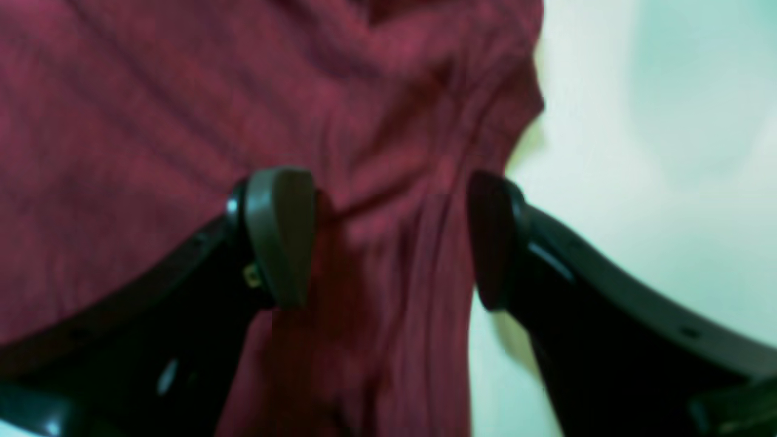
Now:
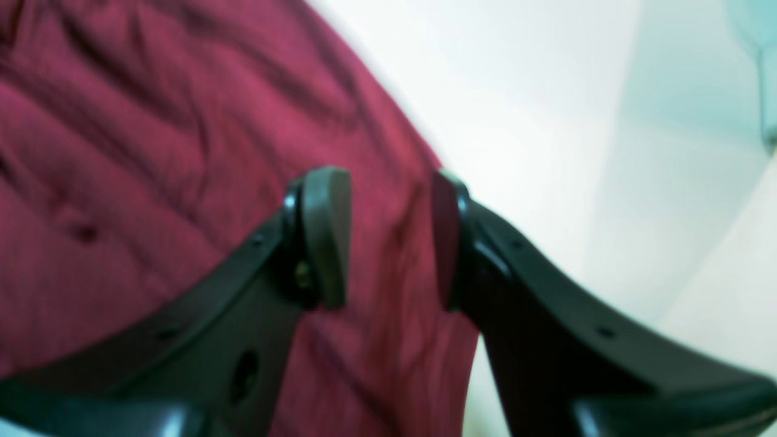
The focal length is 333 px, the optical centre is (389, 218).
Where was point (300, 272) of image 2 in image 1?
on the gripper
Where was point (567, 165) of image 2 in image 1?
out of view
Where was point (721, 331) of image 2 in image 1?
out of view
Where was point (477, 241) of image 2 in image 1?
on the gripper
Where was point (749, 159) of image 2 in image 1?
out of view
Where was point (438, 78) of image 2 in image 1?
out of view
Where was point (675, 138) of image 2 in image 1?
out of view
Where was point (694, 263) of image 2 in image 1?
out of view
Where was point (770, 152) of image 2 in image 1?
out of view
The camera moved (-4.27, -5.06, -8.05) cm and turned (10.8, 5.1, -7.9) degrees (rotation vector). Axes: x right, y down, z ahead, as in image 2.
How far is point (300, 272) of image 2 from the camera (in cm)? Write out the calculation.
Same point in image 1: it moves with the camera, so can't triangulate
Depth by eye ≈ 8.9 cm
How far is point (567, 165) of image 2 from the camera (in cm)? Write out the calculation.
Same point in image 1: out of view, so can't triangulate
Depth by eye ≈ 23.7 cm
